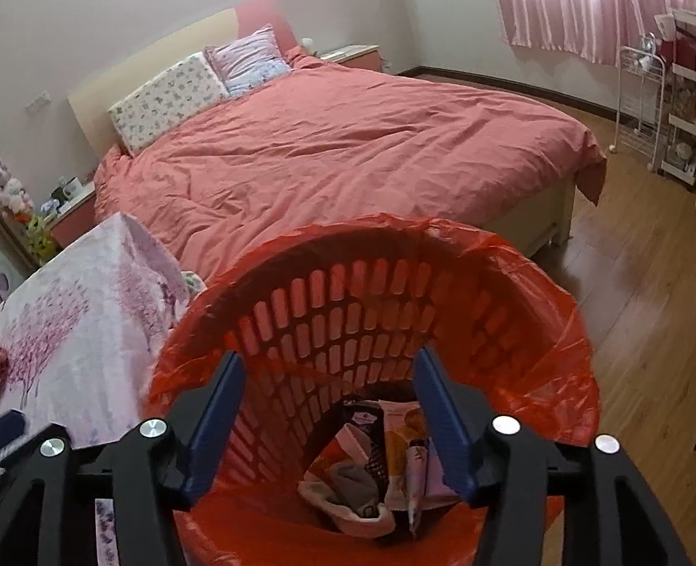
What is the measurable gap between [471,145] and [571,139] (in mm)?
311

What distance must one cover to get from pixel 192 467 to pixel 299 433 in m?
0.35

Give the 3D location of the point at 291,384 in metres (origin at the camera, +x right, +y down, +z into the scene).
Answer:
(-0.057, 0.105, 0.365)

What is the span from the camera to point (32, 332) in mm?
313

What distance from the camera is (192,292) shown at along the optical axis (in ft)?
1.88

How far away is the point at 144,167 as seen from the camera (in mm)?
1435

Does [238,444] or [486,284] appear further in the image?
[238,444]

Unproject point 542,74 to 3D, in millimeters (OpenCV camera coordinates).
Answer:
(1287, -1326, 1831)

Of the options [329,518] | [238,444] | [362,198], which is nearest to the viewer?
[238,444]

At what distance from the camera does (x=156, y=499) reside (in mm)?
53

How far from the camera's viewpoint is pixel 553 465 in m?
0.07

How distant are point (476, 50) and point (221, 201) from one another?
2.29 metres

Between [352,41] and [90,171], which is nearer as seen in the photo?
[90,171]

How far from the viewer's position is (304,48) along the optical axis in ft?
6.79

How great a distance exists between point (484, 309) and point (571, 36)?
2.18m

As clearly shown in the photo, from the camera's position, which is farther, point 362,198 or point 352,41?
point 352,41

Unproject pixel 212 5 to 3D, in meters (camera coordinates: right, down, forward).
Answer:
(-0.839, -1.749, 1.688)

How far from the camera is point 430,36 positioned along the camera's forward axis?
238.1 centimetres

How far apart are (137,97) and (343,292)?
2.04m

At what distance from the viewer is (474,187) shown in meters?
0.71

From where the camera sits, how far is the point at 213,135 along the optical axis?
1.45 m

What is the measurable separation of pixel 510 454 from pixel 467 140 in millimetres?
885

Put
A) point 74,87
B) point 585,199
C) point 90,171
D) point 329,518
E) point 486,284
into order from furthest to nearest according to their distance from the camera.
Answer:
point 90,171 > point 74,87 > point 585,199 > point 329,518 > point 486,284
